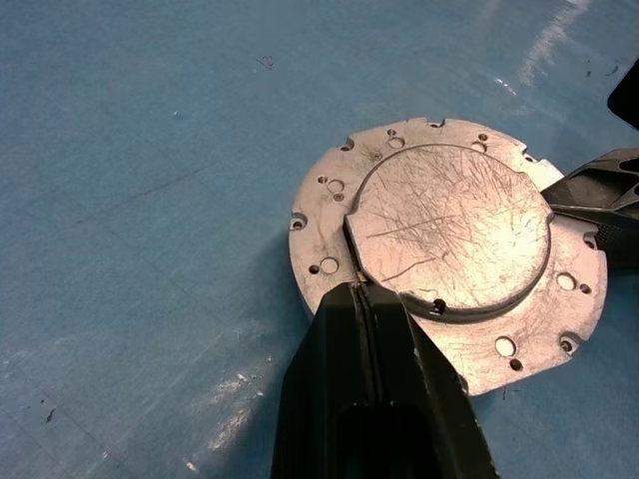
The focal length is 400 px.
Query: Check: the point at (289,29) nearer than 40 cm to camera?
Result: Yes.
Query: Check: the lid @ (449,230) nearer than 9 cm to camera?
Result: No.
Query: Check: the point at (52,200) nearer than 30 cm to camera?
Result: Yes.
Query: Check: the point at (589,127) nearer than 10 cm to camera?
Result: No.
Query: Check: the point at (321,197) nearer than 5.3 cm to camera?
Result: No.
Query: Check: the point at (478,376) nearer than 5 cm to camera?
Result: No.
